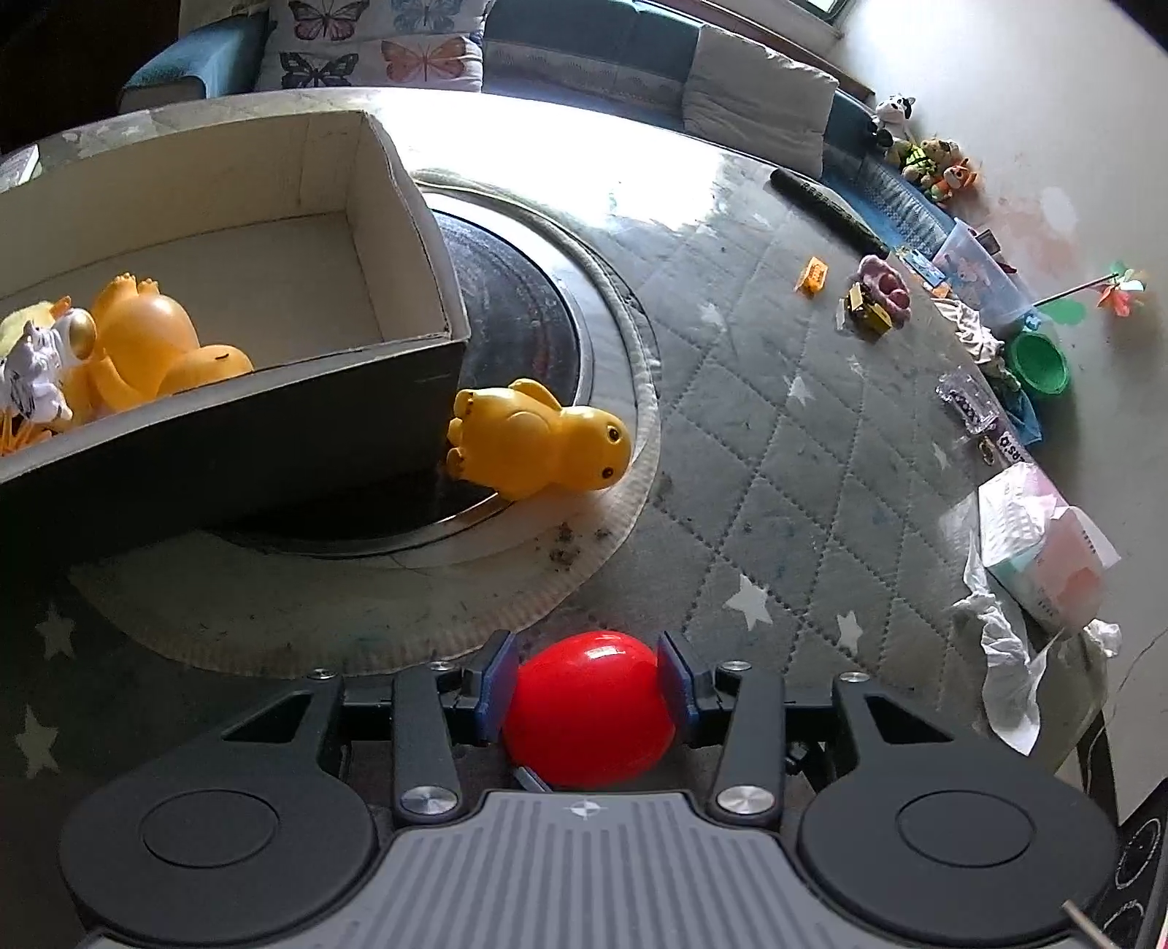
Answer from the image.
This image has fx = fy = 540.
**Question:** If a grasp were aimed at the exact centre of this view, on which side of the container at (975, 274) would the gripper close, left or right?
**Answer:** left

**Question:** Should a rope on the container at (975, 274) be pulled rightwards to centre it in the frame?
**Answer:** no

